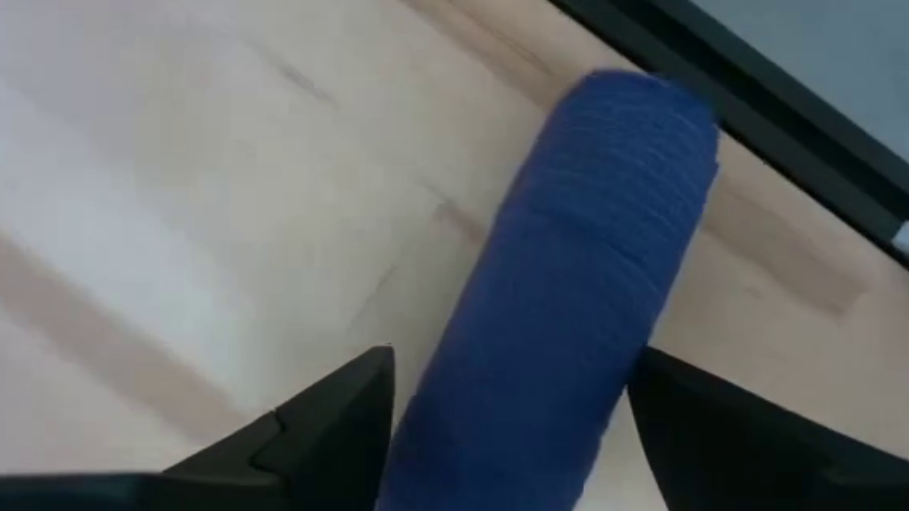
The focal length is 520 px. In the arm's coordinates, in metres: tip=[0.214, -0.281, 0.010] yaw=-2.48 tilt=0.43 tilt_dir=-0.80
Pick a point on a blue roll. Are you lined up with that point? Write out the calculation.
Blue roll: pixel (557, 321)
Going straight down, the gripper lands at: (519, 369)
Offset right in the image ≈ 0.007 m
Offset up in the image ≈ 0.010 m
Image right, in the arm's axes = (cos(yaw), sin(yaw)) = (cos(-2.48), sin(-2.48)) = (-0.789, -0.614)
Image up, in the arm's axes = (-sin(yaw), cos(yaw)) = (0.614, -0.789)
Move = offset right × image right + offset up × image up = 0.007 × (-0.789, -0.614) + 0.010 × (0.614, -0.789) = (0.001, -0.012) m
New position = tip + move = (0.214, -0.281) + (0.001, -0.012) = (0.215, -0.293) m
Distance to move = √(0.001² + (-0.012)²) = 0.012 m
Lined up (within 0.02 m)? 0.012 < 0.02, so yes
